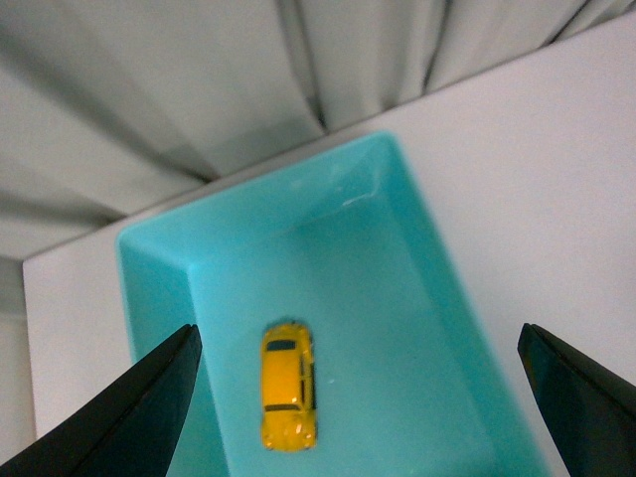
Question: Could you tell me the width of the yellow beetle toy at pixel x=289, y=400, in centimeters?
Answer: 4.5 centimeters wide.

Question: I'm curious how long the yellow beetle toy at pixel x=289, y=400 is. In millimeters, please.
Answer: close to 104 millimeters

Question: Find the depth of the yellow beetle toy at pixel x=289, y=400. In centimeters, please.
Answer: Maybe 31.5 centimeters.

